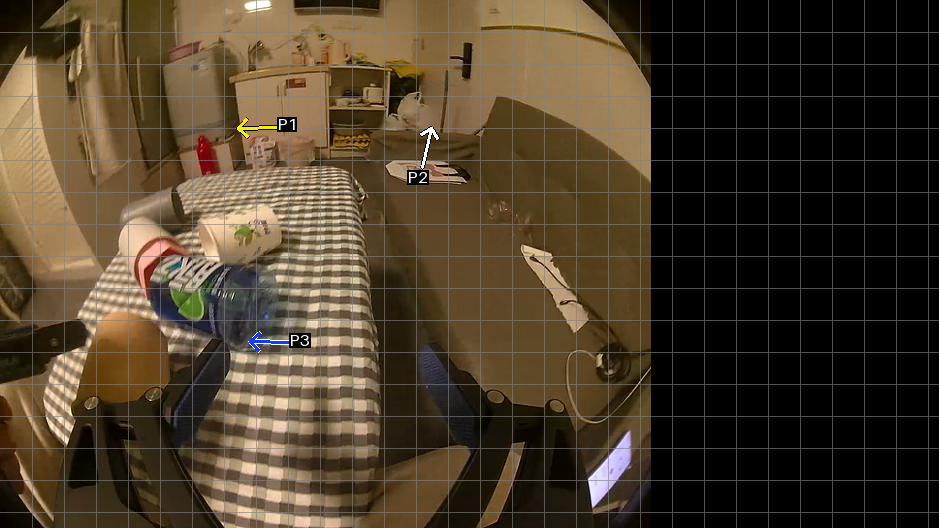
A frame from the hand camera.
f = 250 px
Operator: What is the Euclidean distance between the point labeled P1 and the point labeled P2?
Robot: Just about 61.5in.
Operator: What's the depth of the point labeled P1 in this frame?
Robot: About 69.5in.
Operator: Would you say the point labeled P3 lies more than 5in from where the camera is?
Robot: yes
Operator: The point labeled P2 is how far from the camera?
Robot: That's 60.8in.
